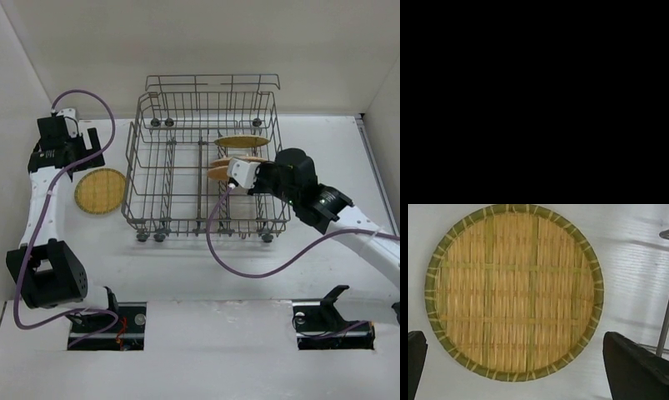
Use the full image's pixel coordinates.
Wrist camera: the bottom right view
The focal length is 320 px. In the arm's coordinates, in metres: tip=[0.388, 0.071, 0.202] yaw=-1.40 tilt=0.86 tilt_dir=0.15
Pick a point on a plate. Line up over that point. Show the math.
Plate: at (514, 291)
Spot straight below the gripper: (519, 315)
Error right in the picture ~ -0.005 m
Error up in the picture ~ 0.024 m
Picture right, in the arm's axes = (cos(yaw), sin(yaw)) = (cos(-1.40), sin(-1.40)) = (0.170, -0.985)
Picture up, in the arm's axes = (-sin(yaw), cos(yaw)) = (0.985, 0.170)
Move = error right * picture right + error up * picture up = -0.005 * (0.170, -0.985) + 0.024 * (0.985, 0.170) = (0.023, 0.009) m
New position = tip + move = (0.388, 0.071) + (0.023, 0.009) = (0.411, 0.080) m
Length of the move = sqrt(0.023**2 + 0.009**2) = 0.025 m
Already lined up (within 0.02 m)? 0.025 >= 0.02, so no
